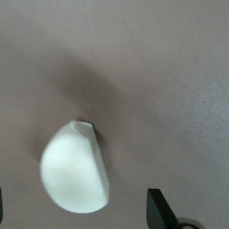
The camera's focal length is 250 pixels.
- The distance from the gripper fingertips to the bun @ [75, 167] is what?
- The gap is 2.3 cm.
